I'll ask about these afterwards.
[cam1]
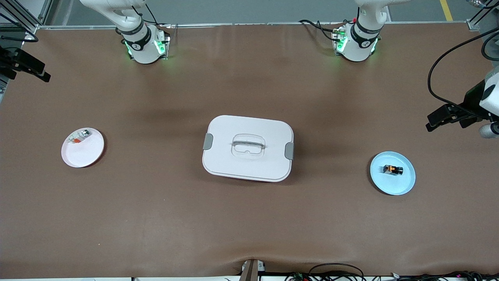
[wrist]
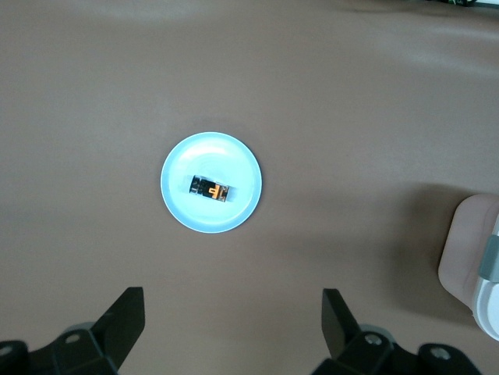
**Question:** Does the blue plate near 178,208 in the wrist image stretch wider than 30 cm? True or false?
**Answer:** False

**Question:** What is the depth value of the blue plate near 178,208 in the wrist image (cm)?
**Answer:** It's roughly 57.1 cm from the lens.

